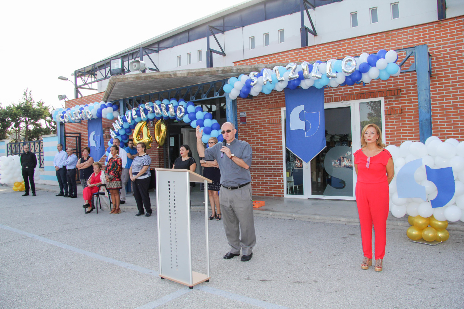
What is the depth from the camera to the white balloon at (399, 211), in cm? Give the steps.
Opposite edges: (391, 210), (406, 210)
True span parallel to the image plane ~ 24.5 cm
Apparent span = 406 - 391 = 15 px
Focal length ~ 310 px
Distance from the camera = focal length * true span / apparent span = 310 * 24.5 / 15 = 506.3 cm
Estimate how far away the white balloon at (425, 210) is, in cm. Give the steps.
Opposite edges: (417, 209), (434, 209)
True span parallel to the image plane ~ 24.7 cm
Apparent span = 434 - 417 = 17 px
Distance from the camera = focal length * true span / apparent span = 310 * 24.7 / 17 = 450.4 cm
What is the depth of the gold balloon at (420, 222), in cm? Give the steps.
Opposite edges: (413, 222), (428, 222)
True span parallel to the image plane ~ 23.7 cm
Apparent span = 428 - 413 = 15 px
Distance from the camera = focal length * true span / apparent span = 310 * 23.7 / 15 = 489.8 cm
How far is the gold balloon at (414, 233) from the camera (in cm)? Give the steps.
Opposite edges: (406, 232), (421, 232)
True span parallel to the image plane ~ 23.4 cm
Apparent span = 421 - 406 = 15 px
Distance from the camera = focal length * true span / apparent span = 310 * 23.4 / 15 = 483.6 cm
